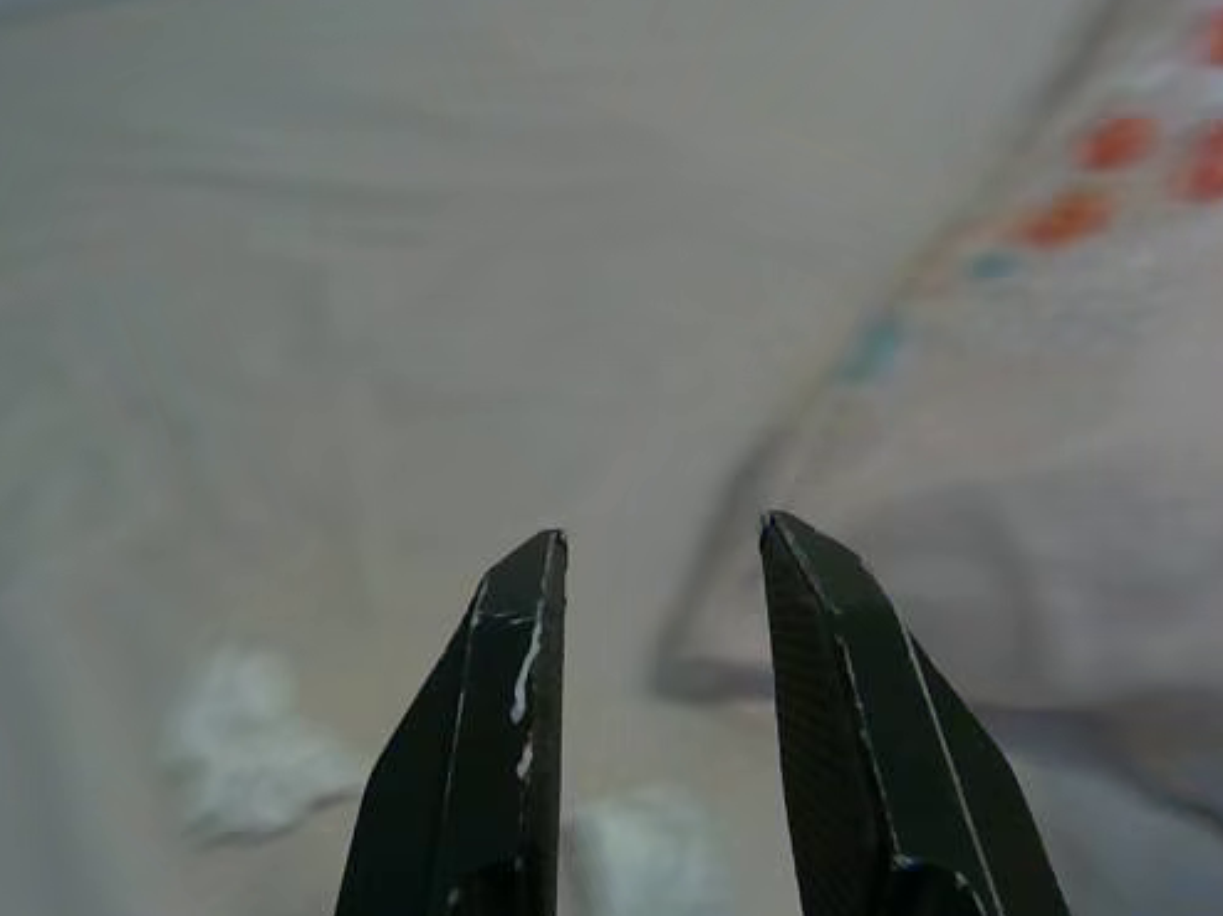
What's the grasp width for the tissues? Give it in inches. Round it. ~2 inches.
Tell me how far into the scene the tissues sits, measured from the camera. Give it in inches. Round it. ~14 inches.
